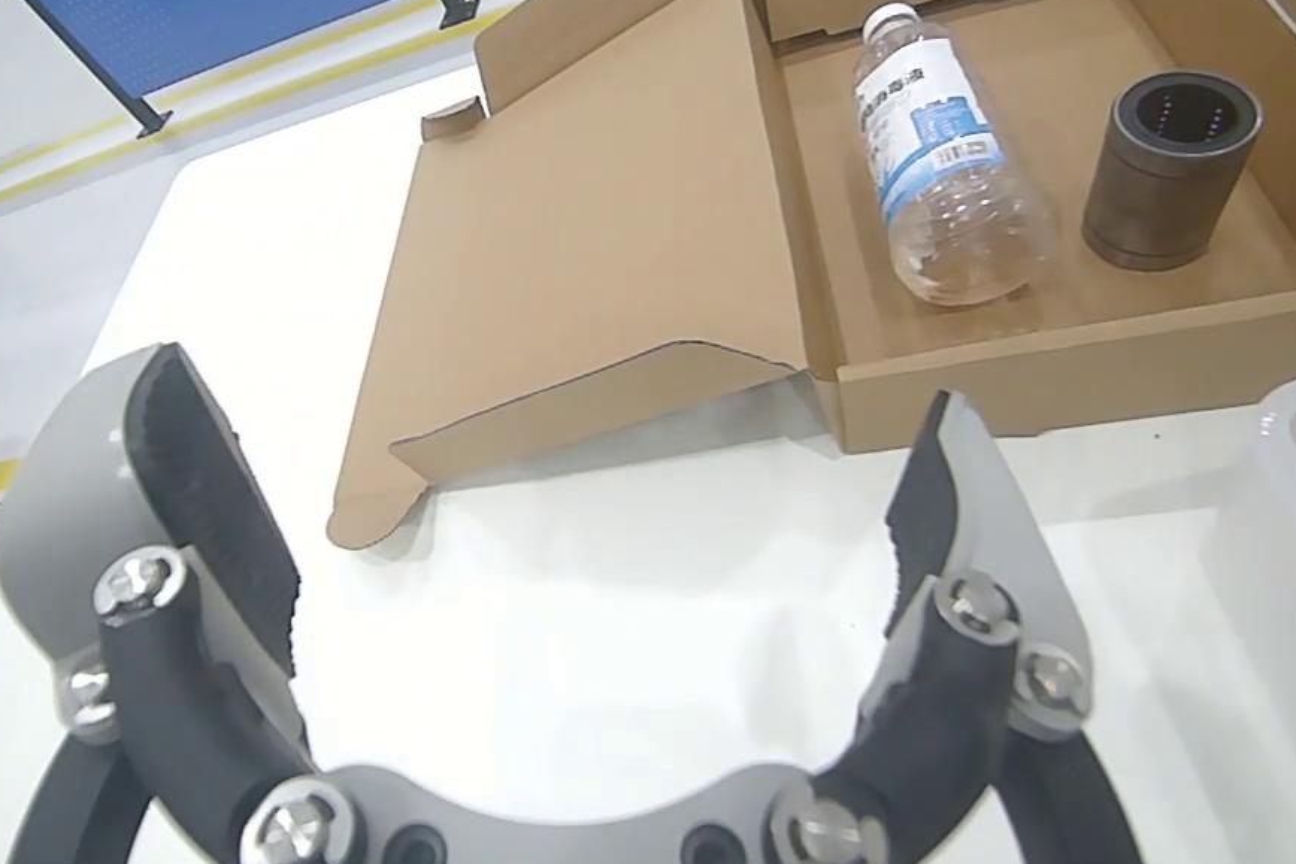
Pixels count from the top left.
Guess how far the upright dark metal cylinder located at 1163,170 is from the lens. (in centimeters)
Maybe 26.6 cm.
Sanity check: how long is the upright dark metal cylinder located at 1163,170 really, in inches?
3.3 in end to end.
